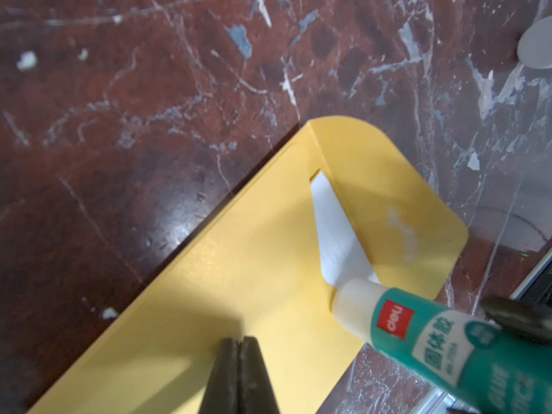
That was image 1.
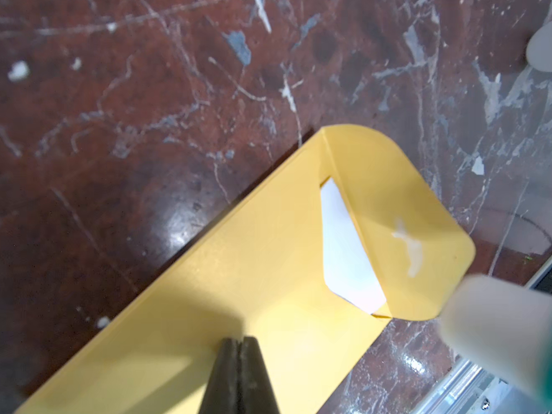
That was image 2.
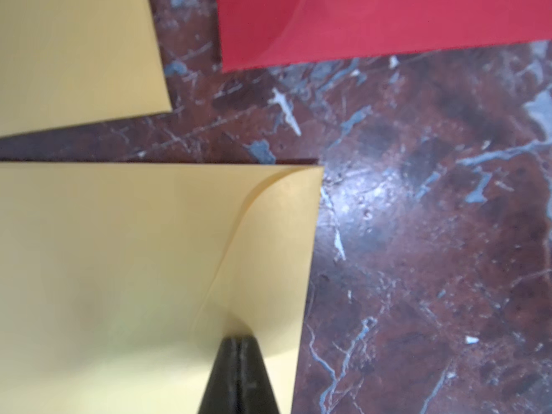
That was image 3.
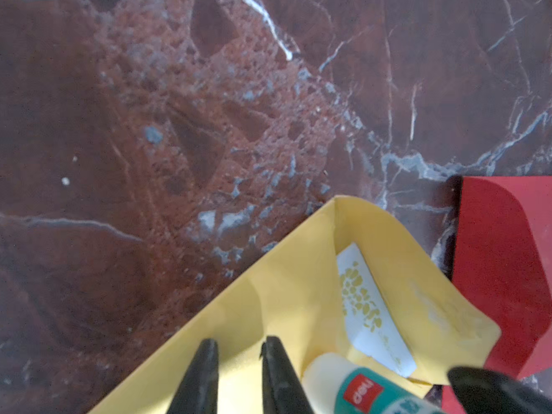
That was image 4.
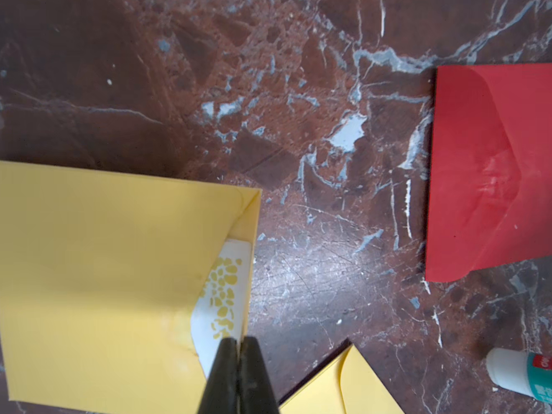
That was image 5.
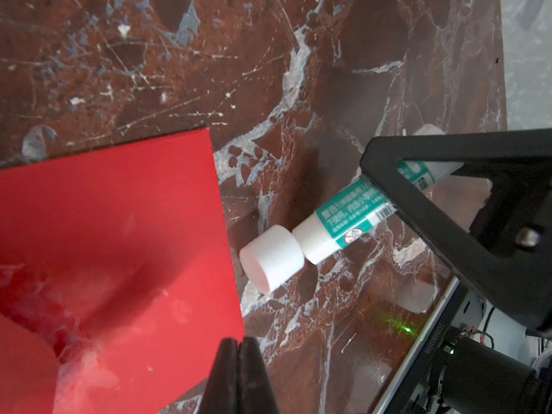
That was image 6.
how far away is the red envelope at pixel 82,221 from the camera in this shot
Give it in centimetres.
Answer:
9.3 cm.
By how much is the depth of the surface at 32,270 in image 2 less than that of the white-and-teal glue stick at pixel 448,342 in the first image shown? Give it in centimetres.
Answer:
3.3 cm.
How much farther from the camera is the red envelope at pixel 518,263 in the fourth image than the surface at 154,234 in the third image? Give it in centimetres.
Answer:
6.0 cm.
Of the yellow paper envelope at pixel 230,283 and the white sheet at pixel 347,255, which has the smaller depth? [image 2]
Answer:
The yellow paper envelope.
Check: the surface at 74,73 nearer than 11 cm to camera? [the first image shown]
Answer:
Yes.
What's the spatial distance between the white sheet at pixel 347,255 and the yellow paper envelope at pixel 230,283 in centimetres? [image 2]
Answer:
5.2 cm.
